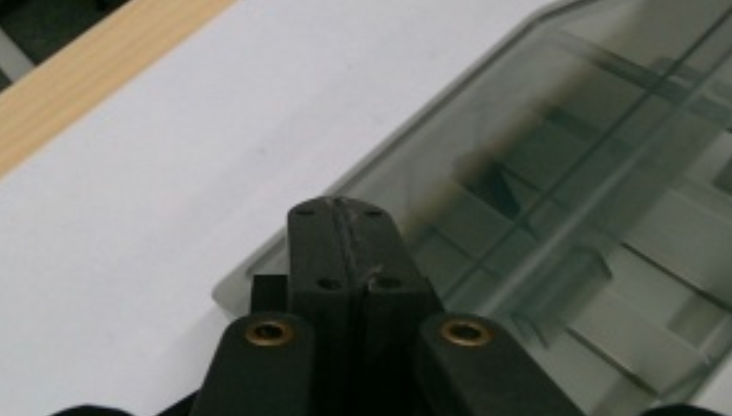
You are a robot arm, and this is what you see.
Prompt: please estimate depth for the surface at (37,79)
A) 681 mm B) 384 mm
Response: B

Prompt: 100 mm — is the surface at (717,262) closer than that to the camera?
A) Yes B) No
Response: B

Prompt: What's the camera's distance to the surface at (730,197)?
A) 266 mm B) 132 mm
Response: A

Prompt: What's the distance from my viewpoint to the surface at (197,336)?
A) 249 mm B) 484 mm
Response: A

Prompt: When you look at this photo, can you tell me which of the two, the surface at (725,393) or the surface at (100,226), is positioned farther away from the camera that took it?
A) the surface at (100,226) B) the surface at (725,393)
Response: A

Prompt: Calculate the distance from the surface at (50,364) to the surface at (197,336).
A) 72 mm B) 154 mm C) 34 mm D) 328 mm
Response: A

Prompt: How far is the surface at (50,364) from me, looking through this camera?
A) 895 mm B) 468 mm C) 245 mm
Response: C

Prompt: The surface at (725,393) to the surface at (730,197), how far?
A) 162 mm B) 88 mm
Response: B

